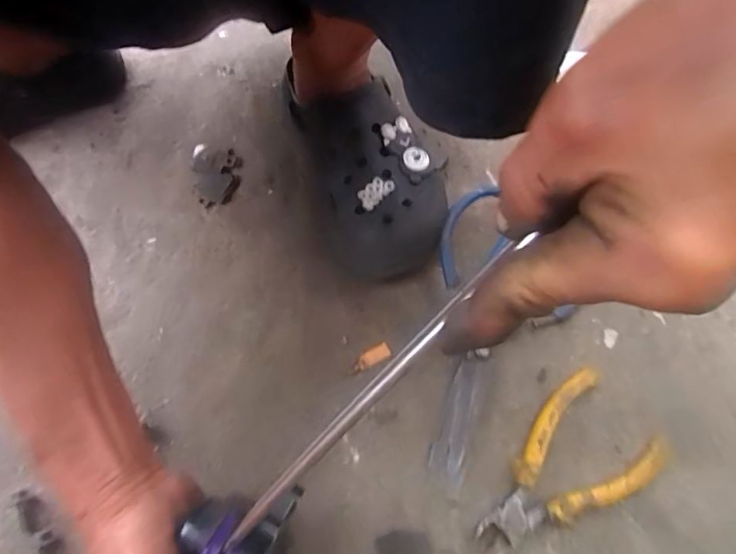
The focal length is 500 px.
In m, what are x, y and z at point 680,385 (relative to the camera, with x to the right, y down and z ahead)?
(0.233, 0.081, 0.383)

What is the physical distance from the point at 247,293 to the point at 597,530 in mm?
306

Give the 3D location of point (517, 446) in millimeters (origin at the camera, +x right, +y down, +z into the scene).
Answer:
(107, 121, 359)

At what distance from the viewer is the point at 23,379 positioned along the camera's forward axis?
251mm

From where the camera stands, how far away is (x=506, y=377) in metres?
0.38

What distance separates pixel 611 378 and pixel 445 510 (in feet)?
0.53

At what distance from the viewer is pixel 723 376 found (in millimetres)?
386

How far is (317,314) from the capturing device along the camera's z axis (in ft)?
1.32

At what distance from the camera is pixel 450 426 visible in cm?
35.9

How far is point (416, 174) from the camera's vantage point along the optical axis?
397 mm

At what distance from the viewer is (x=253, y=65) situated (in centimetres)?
53.1

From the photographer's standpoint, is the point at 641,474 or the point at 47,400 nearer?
the point at 47,400

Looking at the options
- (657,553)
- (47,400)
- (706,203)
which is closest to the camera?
(706,203)

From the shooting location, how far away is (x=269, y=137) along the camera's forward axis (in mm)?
484

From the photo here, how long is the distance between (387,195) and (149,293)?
8.29 inches

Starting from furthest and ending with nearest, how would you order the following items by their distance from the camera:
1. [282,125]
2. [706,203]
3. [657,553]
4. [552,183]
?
1. [282,125]
2. [657,553]
3. [552,183]
4. [706,203]

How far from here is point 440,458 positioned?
0.35 meters

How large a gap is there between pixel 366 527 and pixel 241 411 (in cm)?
12.2

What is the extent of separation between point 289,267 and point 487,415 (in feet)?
0.64

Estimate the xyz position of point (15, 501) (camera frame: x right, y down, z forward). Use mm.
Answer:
(-247, 156, 336)

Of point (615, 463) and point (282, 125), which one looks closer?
point (615, 463)

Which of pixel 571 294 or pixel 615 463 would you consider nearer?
pixel 571 294

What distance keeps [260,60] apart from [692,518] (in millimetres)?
549
